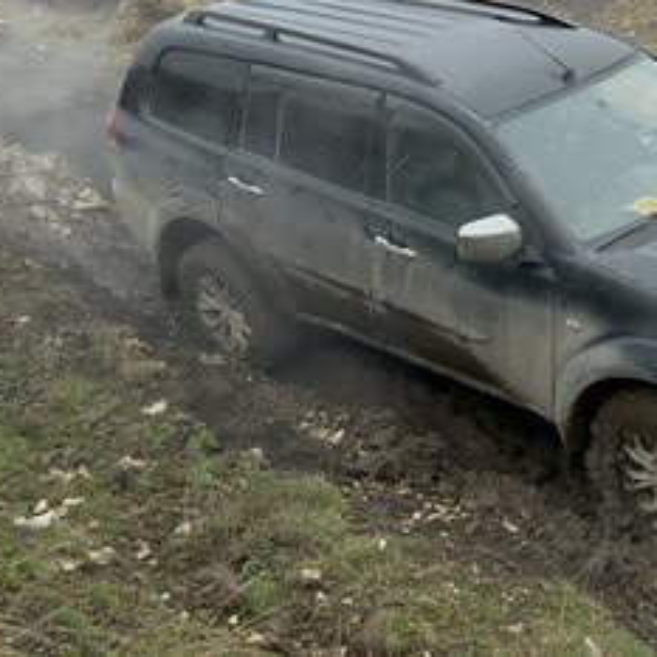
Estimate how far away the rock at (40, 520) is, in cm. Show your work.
Endpoints: (17, 525), (59, 515)
True size: about 18.1 cm
Size in pixels = sqrt((59 - 17)^2 + (525 - 515)^2) = 43 px
Focal length: about 1240 px
Depth = focal length * true size / size in pixels = 1240 * 18.1 / 43 = 522.0 cm
